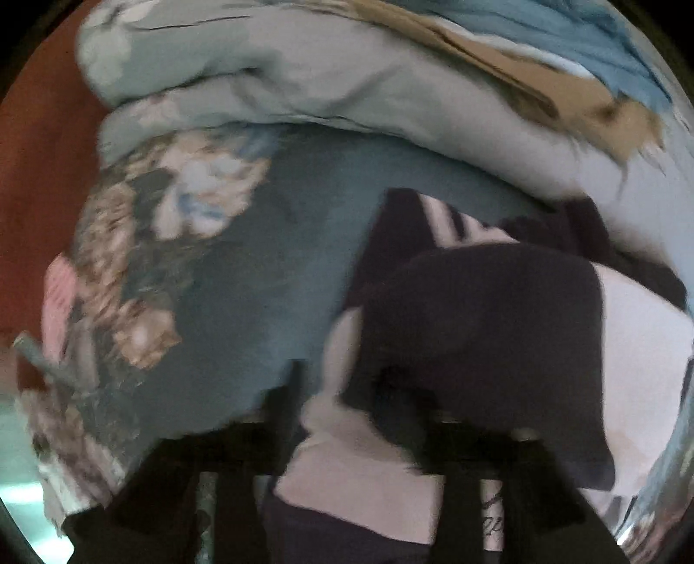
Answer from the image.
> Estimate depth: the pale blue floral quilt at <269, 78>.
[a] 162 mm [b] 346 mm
a
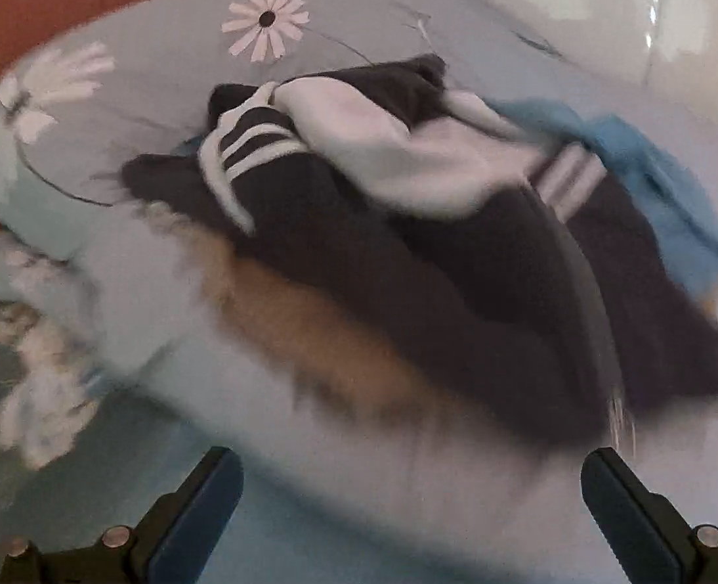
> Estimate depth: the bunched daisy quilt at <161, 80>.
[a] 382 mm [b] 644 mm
a
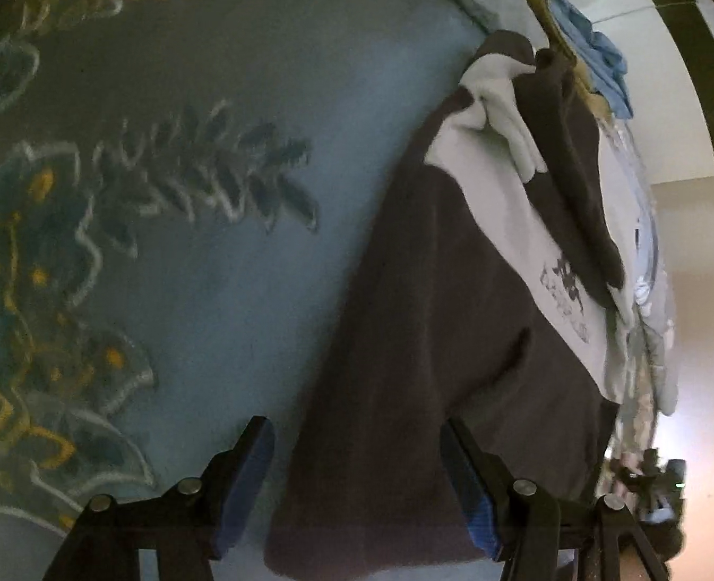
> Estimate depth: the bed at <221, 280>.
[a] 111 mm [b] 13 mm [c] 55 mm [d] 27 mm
a
